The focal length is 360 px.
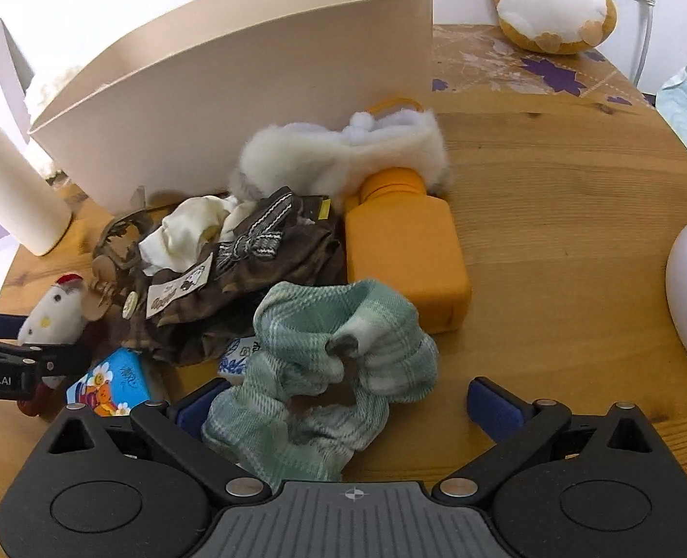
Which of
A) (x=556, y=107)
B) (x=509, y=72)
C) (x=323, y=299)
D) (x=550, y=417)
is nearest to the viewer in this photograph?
(x=550, y=417)

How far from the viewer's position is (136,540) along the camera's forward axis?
0.038 m

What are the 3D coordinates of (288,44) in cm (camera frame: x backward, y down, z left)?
(-14.1, -10.8, 2.6)

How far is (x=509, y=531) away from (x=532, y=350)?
129 millimetres

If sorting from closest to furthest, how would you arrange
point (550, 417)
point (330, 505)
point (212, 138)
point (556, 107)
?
1. point (330, 505)
2. point (550, 417)
3. point (212, 138)
4. point (556, 107)

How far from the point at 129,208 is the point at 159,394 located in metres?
0.157

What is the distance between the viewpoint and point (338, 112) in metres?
0.176

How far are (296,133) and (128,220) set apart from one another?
0.108 metres

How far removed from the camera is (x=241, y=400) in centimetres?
9.7

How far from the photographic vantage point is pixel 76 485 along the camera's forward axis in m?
0.046

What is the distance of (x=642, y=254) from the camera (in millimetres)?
165

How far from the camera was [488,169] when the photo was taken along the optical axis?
21.6 centimetres

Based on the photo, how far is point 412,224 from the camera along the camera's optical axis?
15.4cm

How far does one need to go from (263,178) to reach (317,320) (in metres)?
0.097

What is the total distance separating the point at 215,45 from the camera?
0.445 ft

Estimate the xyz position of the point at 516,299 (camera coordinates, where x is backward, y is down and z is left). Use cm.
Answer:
(-16.8, 0.9, -8.6)

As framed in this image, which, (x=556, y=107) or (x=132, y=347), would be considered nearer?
(x=132, y=347)

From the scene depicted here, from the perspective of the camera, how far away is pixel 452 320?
148mm

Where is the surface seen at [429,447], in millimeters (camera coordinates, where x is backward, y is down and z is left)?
(-141, 71, -37)

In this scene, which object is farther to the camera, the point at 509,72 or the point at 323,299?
the point at 509,72

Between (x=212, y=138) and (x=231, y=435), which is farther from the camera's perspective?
(x=212, y=138)

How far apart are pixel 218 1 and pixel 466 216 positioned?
30.3cm

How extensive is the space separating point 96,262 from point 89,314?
0.095 ft
